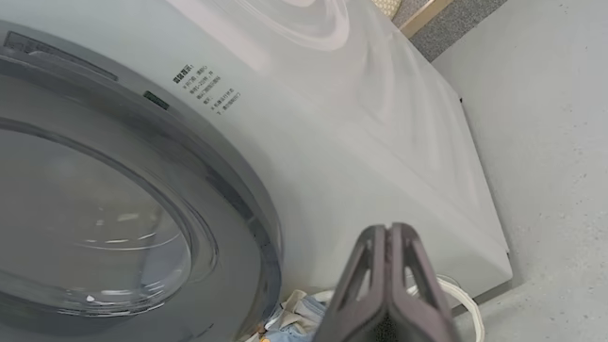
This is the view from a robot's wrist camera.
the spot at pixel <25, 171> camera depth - 20.5 inches
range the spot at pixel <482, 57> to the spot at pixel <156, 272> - 28.7 inches
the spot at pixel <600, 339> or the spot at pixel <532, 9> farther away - The spot at pixel <532, 9>
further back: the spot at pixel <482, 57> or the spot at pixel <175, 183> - The spot at pixel <482, 57>
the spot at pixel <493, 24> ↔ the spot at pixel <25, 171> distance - 34.4 inches
